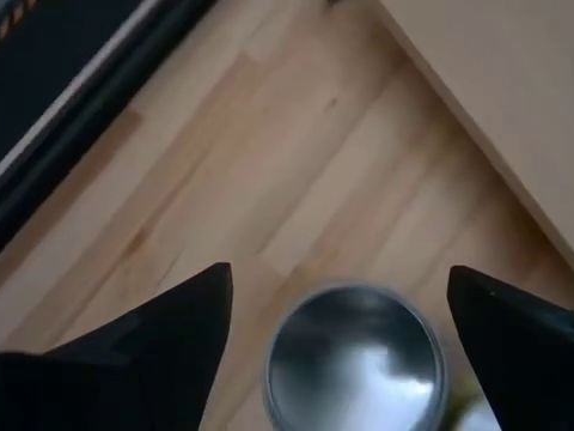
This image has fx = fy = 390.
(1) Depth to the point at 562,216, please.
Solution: roughly 19.3 cm
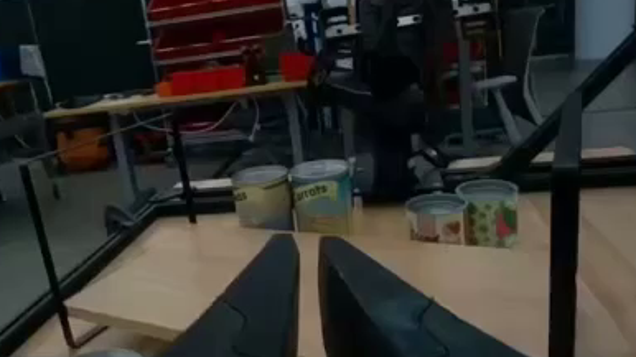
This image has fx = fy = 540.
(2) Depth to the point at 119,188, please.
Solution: roughly 386.4 cm
